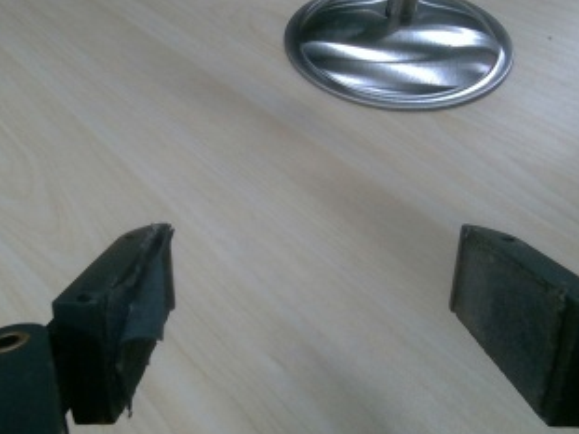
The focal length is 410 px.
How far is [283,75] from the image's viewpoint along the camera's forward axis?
251 millimetres

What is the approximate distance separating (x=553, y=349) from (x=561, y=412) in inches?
0.45

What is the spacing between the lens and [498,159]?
0.21 m

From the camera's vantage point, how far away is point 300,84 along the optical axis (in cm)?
24.6

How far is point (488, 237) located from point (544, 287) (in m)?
0.02

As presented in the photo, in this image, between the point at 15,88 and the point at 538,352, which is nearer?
the point at 538,352

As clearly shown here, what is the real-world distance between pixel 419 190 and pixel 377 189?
0.02 m

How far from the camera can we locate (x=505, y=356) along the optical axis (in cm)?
8.4

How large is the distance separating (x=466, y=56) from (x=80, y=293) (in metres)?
0.26

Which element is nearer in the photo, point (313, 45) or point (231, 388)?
point (231, 388)

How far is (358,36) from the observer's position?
0.26m

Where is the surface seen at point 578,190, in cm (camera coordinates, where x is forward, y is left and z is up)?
(20.0, -14.0, 1.3)

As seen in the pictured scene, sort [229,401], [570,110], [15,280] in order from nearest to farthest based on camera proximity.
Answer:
1. [229,401]
2. [15,280]
3. [570,110]

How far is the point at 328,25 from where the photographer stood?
0.887 ft

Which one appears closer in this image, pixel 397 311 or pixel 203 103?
pixel 397 311

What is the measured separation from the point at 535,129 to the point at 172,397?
0.22m

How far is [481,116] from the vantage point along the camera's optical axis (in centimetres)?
23.0

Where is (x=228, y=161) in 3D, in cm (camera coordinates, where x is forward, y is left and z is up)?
(21.1, 3.2, 2.9)

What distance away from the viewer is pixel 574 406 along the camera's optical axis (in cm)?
7.1

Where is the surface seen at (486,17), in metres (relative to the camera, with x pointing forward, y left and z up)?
(0.276, -0.133, 0.134)

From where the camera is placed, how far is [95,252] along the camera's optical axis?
0.18 m

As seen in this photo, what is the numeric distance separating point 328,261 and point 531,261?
103 mm

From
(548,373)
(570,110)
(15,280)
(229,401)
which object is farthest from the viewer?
(570,110)
